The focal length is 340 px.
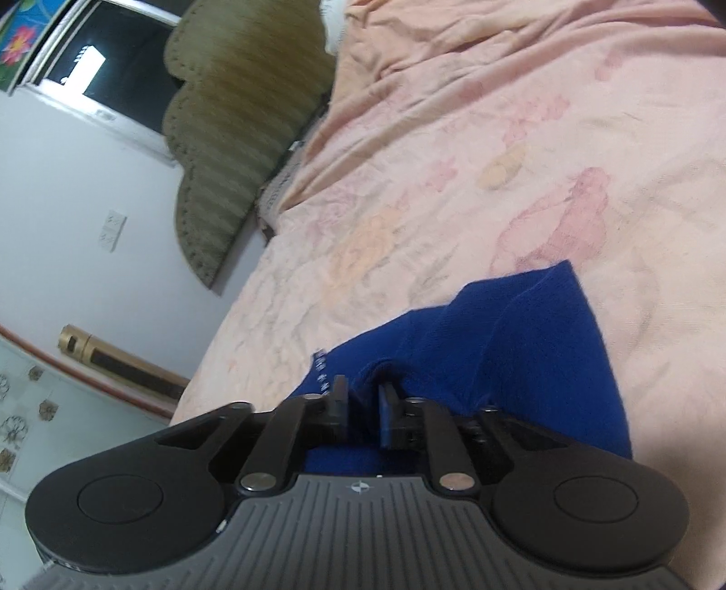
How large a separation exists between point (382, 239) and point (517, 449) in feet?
0.734

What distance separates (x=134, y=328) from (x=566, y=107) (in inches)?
64.67

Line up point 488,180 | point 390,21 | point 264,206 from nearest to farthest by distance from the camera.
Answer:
point 488,180, point 390,21, point 264,206

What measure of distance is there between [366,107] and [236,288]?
1169 millimetres

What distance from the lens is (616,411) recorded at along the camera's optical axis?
85 mm

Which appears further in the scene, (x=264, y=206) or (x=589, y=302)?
(x=264, y=206)

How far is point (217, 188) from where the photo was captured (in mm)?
1222

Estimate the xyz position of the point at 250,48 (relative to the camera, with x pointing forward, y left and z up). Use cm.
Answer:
(104.3, 44.9, 104.4)

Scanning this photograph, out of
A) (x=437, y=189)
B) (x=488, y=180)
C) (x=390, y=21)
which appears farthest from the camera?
(x=390, y=21)

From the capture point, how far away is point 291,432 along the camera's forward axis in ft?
0.242

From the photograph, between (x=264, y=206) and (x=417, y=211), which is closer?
(x=417, y=211)

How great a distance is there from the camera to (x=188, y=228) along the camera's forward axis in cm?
123.5

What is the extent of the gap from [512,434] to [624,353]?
0.204ft

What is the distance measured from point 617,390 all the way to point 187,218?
142.8 centimetres

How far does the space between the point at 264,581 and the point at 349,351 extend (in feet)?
0.653

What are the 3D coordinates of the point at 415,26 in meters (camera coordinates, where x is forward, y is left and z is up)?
(0.344, -0.076, 0.380)

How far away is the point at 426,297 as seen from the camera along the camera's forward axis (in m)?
0.200

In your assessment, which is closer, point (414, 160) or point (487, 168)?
point (487, 168)

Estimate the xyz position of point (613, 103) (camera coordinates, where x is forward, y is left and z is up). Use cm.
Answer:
(12.0, -13.8, 10.8)

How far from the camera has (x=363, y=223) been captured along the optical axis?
12.34 inches

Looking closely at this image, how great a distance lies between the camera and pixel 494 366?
114mm

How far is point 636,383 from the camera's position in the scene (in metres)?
0.087

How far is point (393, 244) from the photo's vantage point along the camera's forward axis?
254 millimetres
